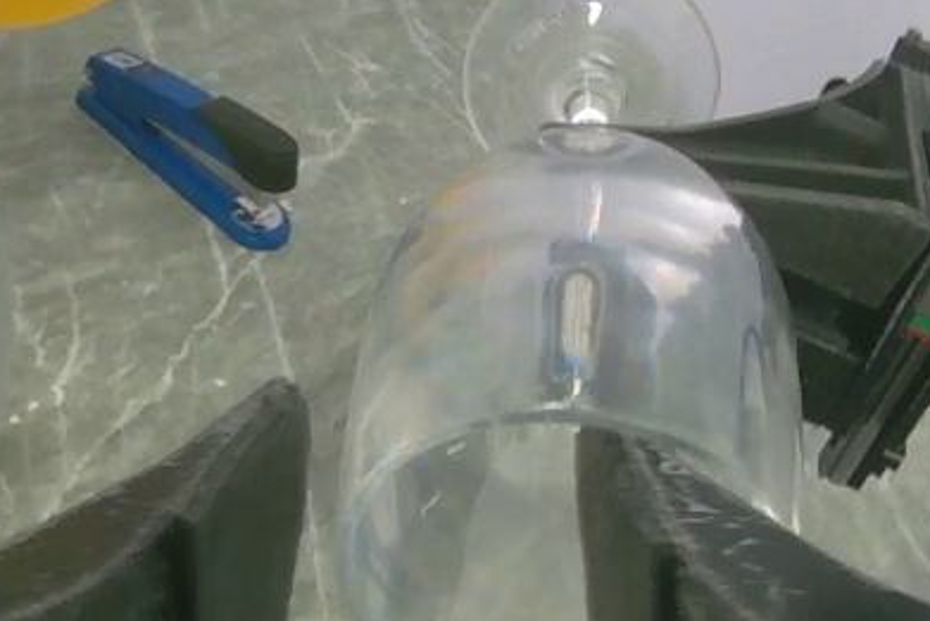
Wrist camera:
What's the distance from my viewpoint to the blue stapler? Depth: 55.5 centimeters.
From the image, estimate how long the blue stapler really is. About 13.5 centimeters.
